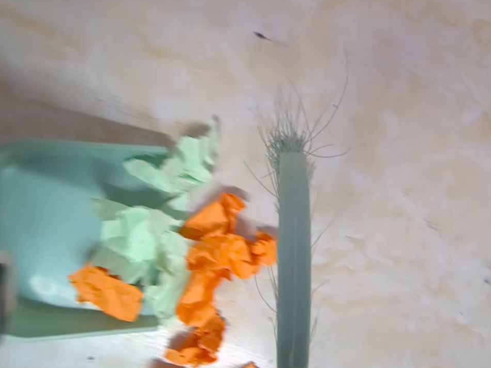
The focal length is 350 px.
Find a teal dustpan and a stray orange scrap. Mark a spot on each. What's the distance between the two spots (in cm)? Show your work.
Teal dustpan: pixel (38, 181), depth ≈ 27.6 cm
Stray orange scrap: pixel (114, 295), depth ≈ 27.8 cm
Gap across the image ≈ 10.3 cm
Depth gap = 27.8 − 27.6 = 0.2 cm
Straight-line distance = √(gap across the image² + depth gap²) = √(10.3² + 0.2²) = 10.3 cm
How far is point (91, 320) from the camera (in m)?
0.287
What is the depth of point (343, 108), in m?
0.318
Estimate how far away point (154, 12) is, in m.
0.281
